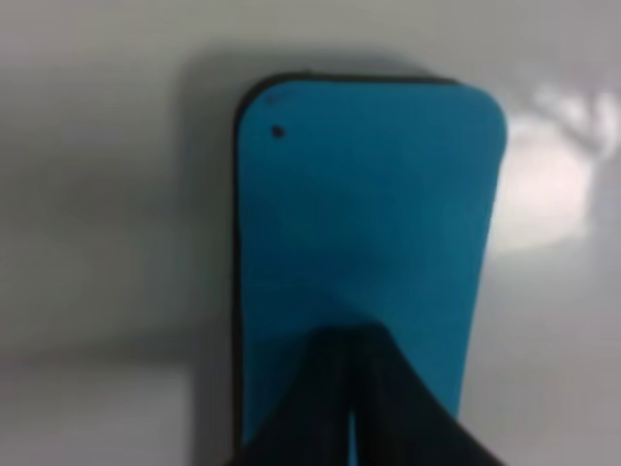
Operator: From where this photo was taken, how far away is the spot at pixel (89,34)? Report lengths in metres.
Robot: 0.103 m
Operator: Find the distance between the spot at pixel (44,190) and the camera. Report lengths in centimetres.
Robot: 10.9 cm
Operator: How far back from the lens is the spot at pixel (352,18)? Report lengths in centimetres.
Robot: 11.0 cm
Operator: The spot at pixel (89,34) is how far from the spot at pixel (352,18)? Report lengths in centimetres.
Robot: 4.7 cm
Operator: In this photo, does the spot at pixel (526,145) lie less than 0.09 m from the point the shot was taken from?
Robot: nope
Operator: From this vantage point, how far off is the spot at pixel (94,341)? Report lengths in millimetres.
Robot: 121 mm
